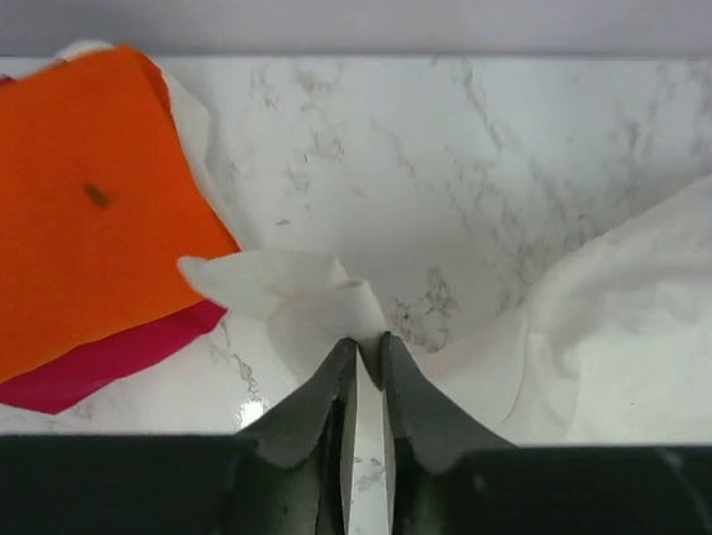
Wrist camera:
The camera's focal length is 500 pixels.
Operator: Checking: how far is pixel <483, 4> from pixel <343, 152> in millimeters? Roughly is fine.
Robot: 182 mm
Operator: Is the camera more than 220 mm away from pixel <483, 4>?
Robot: Yes
Operator: From this vantage point, how far off is pixel <180, 1> in millimeters? Roughly is fine.
Robot: 437 mm
Operator: For this image, is pixel <225, 485> less than 20 mm away from the camera?
Robot: No
Operator: I need the actual distance from pixel <119, 427> to pixel <444, 227>, not the on-screen one. Use millimeters. Roughly is fine.
Robot: 350 mm
Operator: In this photo, does pixel <119, 427> lie less than 340 mm from the point the shot was taken from?
Robot: No
